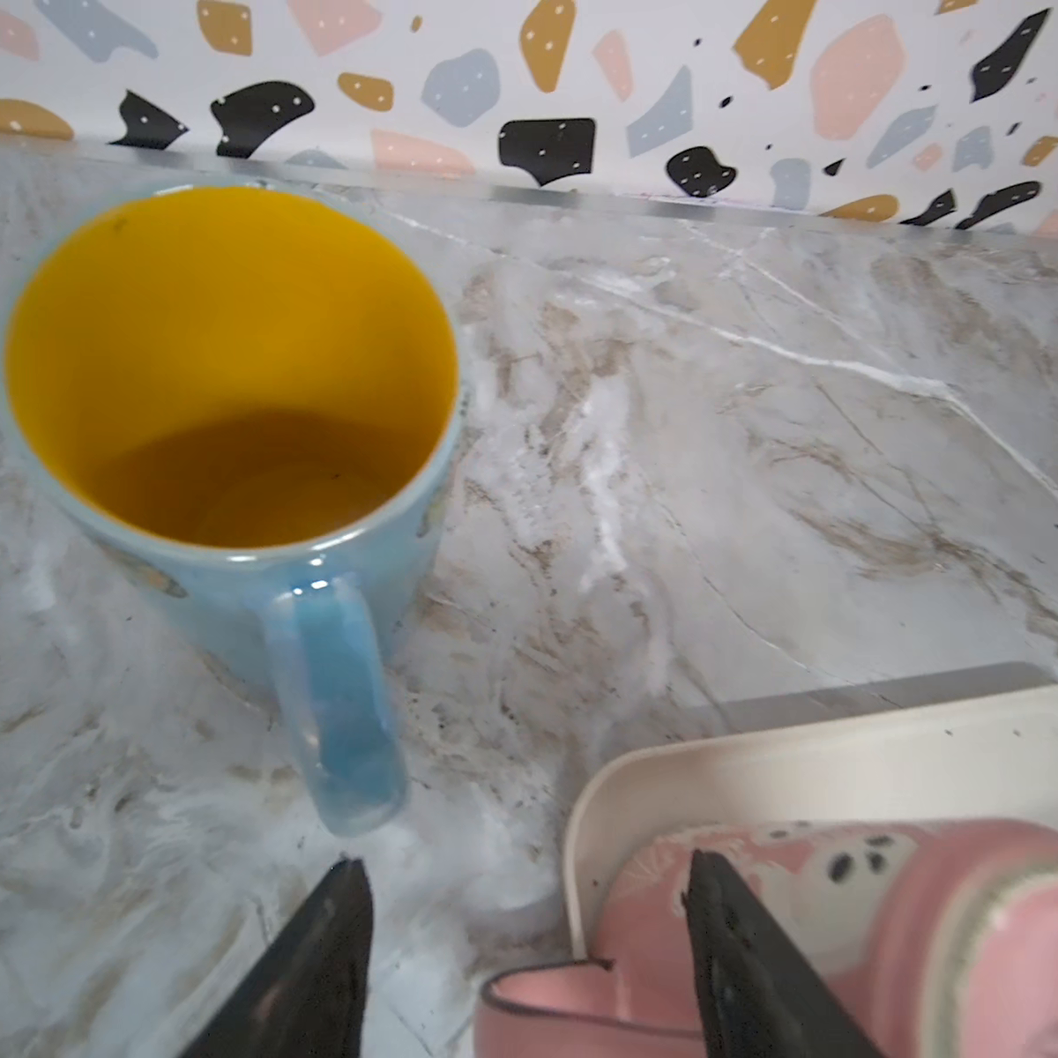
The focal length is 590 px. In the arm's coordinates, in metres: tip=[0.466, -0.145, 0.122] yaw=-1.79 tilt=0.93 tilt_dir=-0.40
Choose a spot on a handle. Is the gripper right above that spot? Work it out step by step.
Handle: at (319, 629)
Spot straight below the gripper: (449, 881)
Offset right in the image ≈ -0.038 m
Offset up in the image ≈ 0.042 m
Image right, in the arm's axes = (cos(yaw), sin(yaw)) = (cos(-1.79), sin(-1.79)) = (-0.217, -0.976)
Image up, in the arm's axes = (-sin(yaw), cos(yaw)) = (0.976, -0.217)
Move = offset right × image right + offset up × image up = -0.038 × (-0.217, -0.976) + 0.042 × (0.976, -0.217) = (0.049, 0.028) m
Target = tip + move = (0.466, -0.145) + (0.049, 0.028) = (0.515, -0.117) m
Length of the move = √(0.049² + 0.028²) = 0.056 m
Lined up (within 0.02 m)? 0.056 ≥ 0.02, so no
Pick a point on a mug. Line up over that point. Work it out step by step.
Mug: at (231, 372)
Spot straight below the gripper: (449, 881)
Offset right in the image ≈ -0.075 m
Offset up in the image ≈ 0.122 m
Image right, in the arm's axes = (cos(yaw), sin(yaw)) = (cos(-1.79), sin(-1.79)) = (-0.217, -0.976)
Image up, in the arm's axes = (-sin(yaw), cos(yaw)) = (0.976, -0.217)
Move = offset right × image right + offset up × image up = -0.075 × (-0.217, -0.976) + 0.122 × (0.976, -0.217) = (0.135, 0.047) m
Target = tip + move = (0.466, -0.145) + (0.135, 0.047) = (0.601, -0.098) m
Length of the move = √(0.135² + 0.047²) = 0.143 m
Lined up already (within 0.02 m)? 0.143 ≥ 0.02, so no
